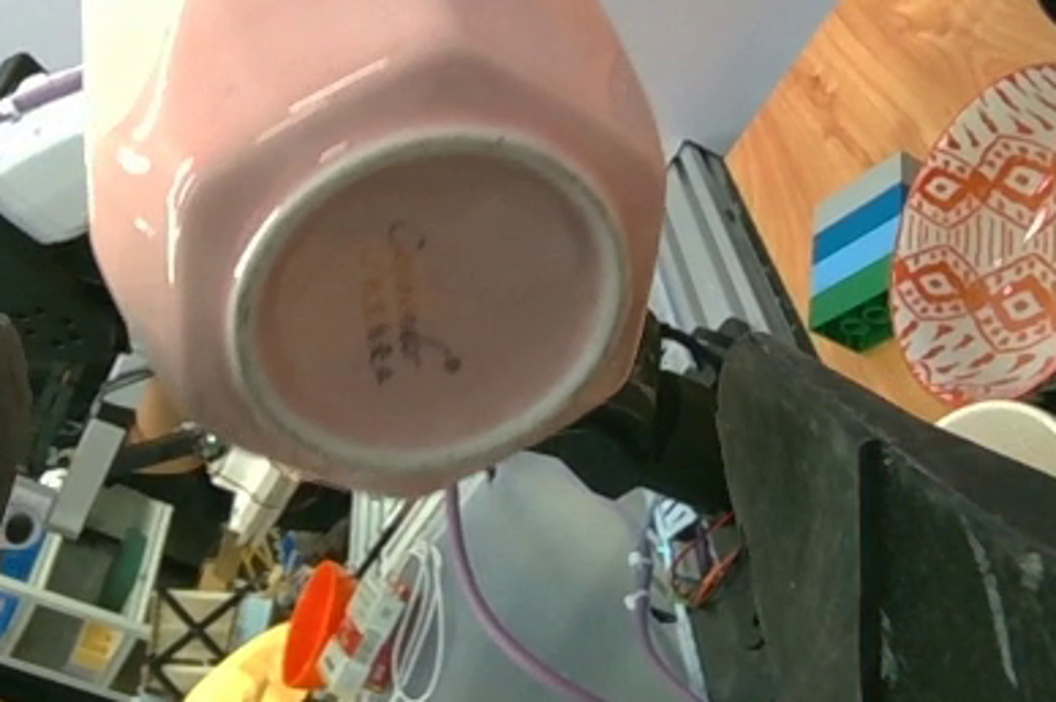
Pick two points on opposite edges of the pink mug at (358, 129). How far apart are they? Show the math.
Actual span ≈ 6.8 cm
Endpoints: (96, 255), (602, 13)
Apparent span = √((602 - 96)² + (255 - 13)²) = 561 px
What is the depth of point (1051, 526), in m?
0.081
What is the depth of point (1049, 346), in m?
0.358
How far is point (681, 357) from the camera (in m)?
0.733
